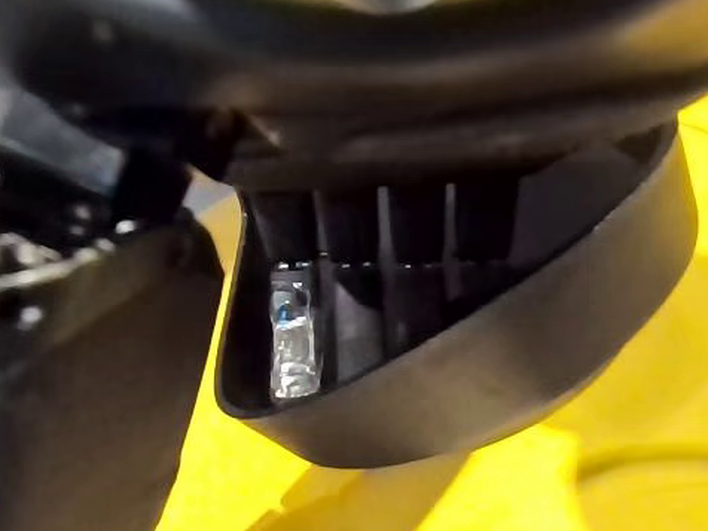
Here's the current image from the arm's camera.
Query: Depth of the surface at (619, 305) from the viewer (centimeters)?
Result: Approx. 8.1 centimeters
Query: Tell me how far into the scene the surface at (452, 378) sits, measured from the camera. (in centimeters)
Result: Approx. 7.5 centimeters
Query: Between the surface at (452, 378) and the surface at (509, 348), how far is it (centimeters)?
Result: Approx. 1.1 centimeters
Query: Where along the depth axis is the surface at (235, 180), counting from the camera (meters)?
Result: Approx. 0.065 meters
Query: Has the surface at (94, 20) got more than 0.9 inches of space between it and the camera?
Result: Yep
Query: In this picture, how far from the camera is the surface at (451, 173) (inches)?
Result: Approx. 2.7 inches
